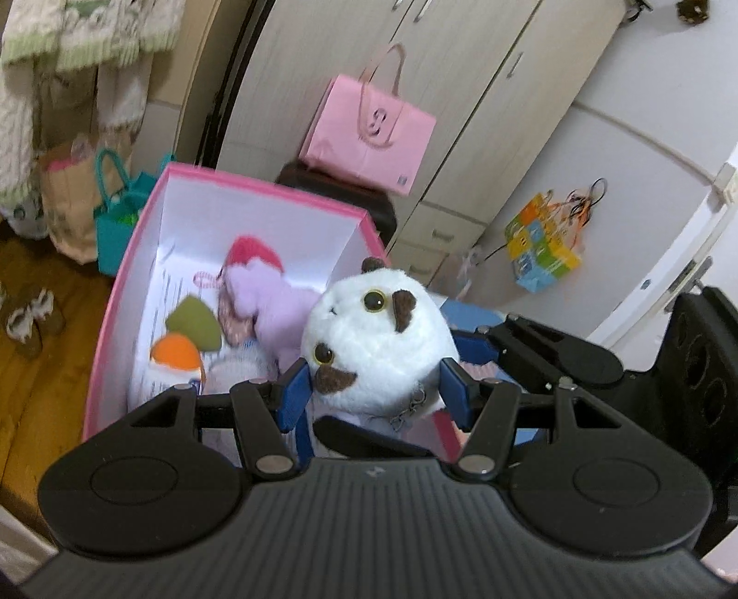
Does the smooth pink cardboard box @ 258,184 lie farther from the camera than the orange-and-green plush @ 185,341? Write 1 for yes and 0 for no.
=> 1
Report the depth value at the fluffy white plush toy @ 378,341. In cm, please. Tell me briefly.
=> 14.1 cm, roughly.
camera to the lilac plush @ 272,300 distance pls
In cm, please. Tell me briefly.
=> 26.0 cm, roughly.
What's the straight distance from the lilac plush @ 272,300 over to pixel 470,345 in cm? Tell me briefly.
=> Around 15.4 cm.
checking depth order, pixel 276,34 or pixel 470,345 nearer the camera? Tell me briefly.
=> Going with pixel 470,345.
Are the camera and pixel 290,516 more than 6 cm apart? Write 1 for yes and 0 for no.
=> 0
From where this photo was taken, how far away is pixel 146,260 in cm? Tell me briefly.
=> 24.0 cm or so.
